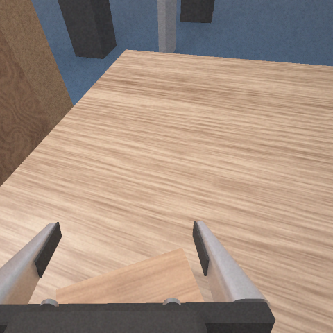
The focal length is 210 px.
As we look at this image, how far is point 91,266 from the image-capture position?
168mm

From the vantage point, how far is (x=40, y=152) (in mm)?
246

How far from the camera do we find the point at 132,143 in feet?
0.84

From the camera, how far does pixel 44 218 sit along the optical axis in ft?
0.63

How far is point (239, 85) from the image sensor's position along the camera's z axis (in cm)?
32.8

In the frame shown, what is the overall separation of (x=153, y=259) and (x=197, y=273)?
0.04 m

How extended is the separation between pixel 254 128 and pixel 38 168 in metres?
0.26

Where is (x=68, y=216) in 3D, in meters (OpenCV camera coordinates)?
(-0.093, 0.047, 0.194)

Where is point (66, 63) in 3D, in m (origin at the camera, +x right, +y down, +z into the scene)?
(-1.158, -1.200, 2.380)

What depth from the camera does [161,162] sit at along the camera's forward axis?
0.24 meters

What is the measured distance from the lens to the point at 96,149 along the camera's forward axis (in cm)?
24.9

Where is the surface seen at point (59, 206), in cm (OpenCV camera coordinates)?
(-10.5, 3.9, 20.1)

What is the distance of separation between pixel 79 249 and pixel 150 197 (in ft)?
0.26

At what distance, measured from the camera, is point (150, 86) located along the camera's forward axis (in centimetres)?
33.3

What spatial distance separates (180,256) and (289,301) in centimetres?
8.3

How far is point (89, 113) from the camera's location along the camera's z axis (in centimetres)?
29.3
